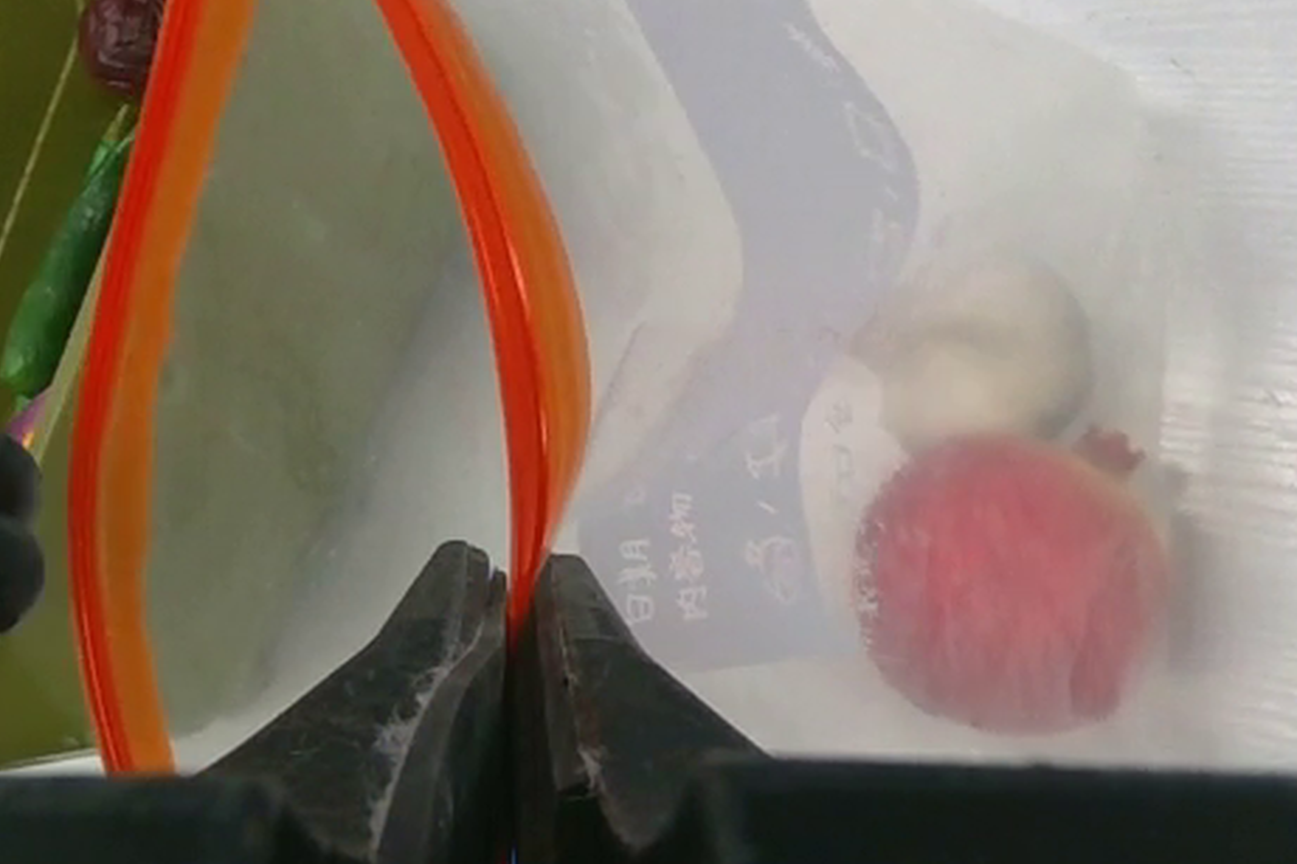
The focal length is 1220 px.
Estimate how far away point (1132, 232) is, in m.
0.34
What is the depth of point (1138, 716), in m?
0.33
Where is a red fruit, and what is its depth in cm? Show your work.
Position in the image: (1008, 544)
Edges: (858, 589), (1168, 581)
Apparent size = sqrt((1168 - 858)^2 + (589 - 581)^2) = 310 px
Actual size: about 8.2 cm
Distance from the camera = focal length * actual size / apparent size = 1220 * 8.2 / 310 = 32.3 cm
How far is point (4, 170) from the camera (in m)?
0.60
